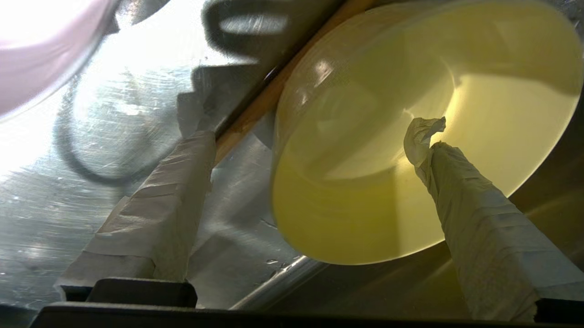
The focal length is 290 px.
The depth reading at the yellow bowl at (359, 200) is 0.16 m.
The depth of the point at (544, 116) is 0.11 m.
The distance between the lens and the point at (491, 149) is 0.14 m.
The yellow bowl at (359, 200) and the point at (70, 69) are 0.14 m apart.
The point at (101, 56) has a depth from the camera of 0.11 m.
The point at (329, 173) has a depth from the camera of 0.16 m.
